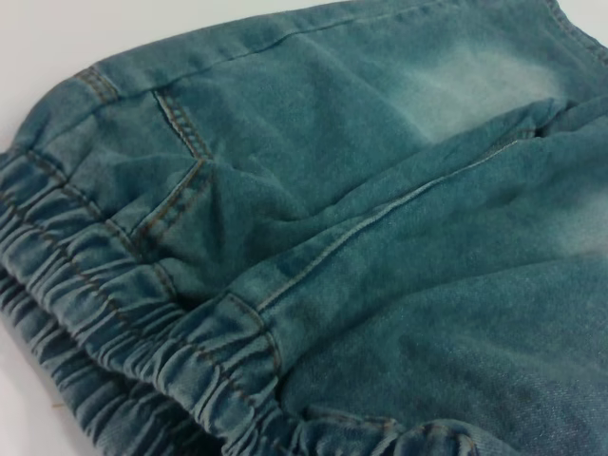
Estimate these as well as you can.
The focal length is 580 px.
estimated 3D distance, pixel (256, 24) to pixel (571, 77)	26 cm
can see the waistband	Yes
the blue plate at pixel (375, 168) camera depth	Not in this picture
